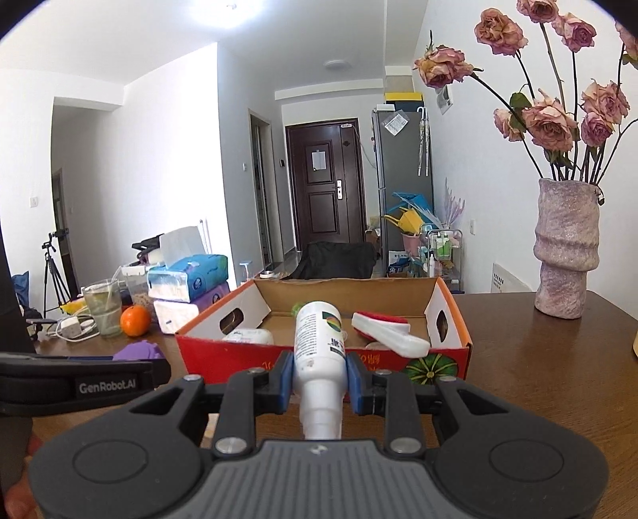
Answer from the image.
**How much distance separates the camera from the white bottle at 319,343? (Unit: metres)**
Depth: 0.136 metres.

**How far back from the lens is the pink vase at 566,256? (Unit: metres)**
0.362 metres.

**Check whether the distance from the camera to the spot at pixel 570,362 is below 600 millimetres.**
yep

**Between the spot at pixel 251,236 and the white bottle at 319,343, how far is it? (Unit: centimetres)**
Around 336.0 centimetres, point to point.

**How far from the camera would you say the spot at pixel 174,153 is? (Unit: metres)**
About 2.551 metres.

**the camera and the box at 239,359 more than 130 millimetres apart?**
yep

